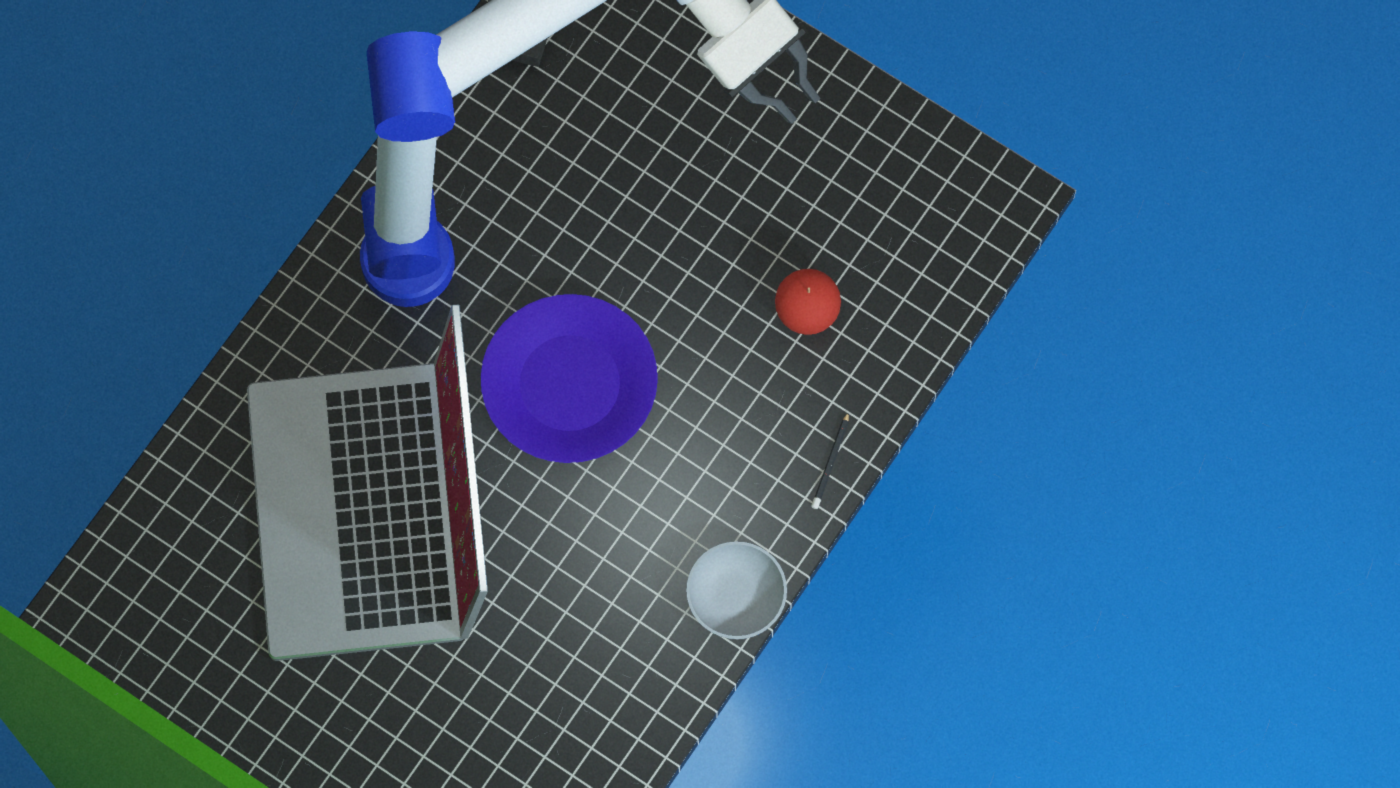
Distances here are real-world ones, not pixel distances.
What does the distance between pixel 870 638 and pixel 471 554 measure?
94.9 cm

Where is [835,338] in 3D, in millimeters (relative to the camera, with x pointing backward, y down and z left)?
(-4210, -60, -146)

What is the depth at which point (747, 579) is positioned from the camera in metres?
4.127

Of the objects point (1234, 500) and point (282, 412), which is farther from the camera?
point (1234, 500)

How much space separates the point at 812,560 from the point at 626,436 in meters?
0.237

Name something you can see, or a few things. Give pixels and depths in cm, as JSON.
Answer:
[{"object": "plate", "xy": [569, 378], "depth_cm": 419.4}, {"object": "laptop", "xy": [368, 507], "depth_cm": 414.3}]

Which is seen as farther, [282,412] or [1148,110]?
[1148,110]

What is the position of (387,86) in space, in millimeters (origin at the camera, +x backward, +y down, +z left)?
(-3726, -293, 297)

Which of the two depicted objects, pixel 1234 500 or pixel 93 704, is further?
pixel 1234 500

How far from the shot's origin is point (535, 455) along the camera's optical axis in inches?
163.39

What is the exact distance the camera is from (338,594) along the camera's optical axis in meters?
4.115

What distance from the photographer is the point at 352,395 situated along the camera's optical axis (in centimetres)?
417.9

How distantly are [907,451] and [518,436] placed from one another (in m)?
0.842

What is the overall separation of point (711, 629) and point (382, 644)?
345mm

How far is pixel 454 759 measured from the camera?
4074 millimetres

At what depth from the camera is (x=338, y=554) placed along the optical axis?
4.128 metres

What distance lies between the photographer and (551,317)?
13.795ft

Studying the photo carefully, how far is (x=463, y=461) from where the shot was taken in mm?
3991
